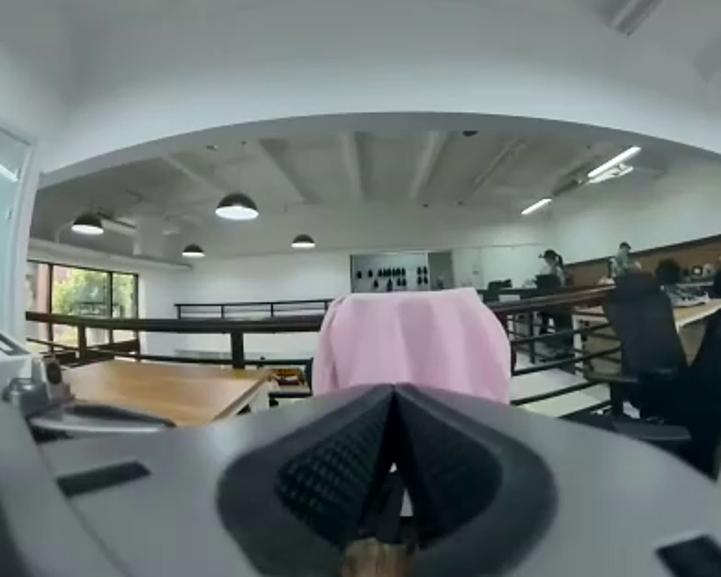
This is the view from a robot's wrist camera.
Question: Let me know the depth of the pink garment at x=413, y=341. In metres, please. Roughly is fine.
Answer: 0.5 m

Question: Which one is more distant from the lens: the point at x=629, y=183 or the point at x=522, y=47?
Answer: the point at x=629, y=183

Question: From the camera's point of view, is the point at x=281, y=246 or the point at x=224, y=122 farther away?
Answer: the point at x=281, y=246

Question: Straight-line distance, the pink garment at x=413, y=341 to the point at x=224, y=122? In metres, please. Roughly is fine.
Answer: 1.8 m

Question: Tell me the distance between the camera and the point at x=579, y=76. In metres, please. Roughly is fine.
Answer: 1.4 m

